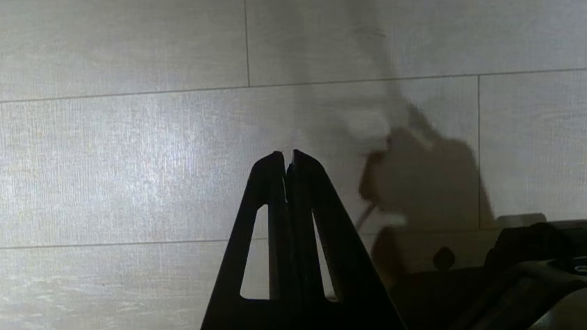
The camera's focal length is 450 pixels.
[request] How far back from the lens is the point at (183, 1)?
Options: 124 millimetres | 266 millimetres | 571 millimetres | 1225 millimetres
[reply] 571 millimetres
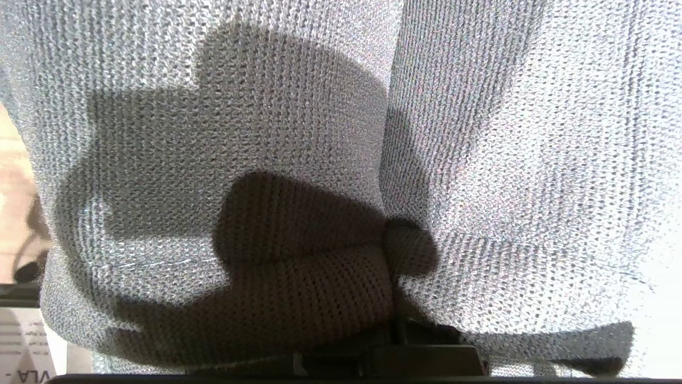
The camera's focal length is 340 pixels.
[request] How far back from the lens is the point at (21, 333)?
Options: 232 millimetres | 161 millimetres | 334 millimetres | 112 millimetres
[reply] 334 millimetres
